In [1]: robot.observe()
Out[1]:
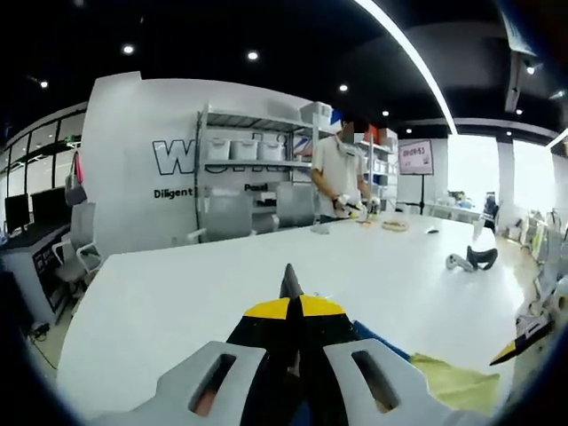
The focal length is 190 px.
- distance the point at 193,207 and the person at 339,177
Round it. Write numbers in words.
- One hundred eighty-six centimetres.
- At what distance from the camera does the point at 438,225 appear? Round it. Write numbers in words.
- One hundred twelve centimetres.
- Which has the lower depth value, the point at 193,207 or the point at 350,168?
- The point at 350,168.
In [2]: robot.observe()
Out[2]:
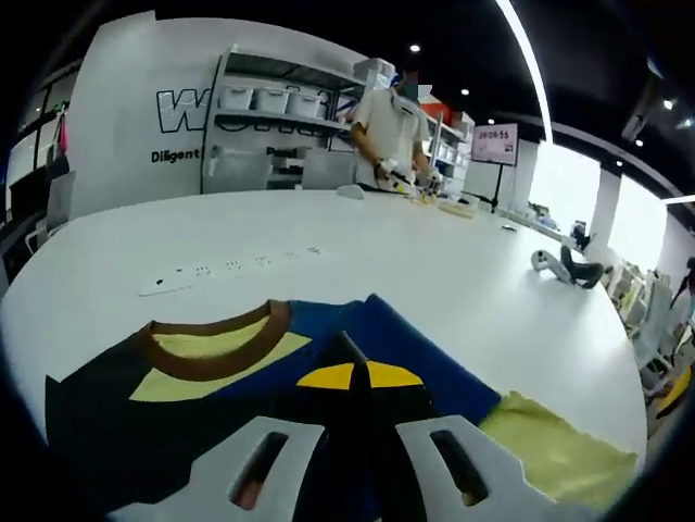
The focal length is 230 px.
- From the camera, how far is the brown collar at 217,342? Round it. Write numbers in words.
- Fifteen centimetres.
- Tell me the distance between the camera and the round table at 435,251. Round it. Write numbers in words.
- Forty-four centimetres.
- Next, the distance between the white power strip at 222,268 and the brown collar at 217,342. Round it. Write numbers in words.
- Thirteen centimetres.
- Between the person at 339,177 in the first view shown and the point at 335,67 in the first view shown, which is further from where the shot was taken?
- The point at 335,67 in the first view shown.
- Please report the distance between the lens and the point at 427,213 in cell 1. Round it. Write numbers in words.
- Two hundred forty-one centimetres.
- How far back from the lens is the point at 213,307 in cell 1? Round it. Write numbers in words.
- Thirty-nine centimetres.
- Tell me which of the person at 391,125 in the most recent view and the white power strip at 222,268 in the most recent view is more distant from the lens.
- The person.
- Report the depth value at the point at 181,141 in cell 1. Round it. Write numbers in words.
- Two hundred three centimetres.
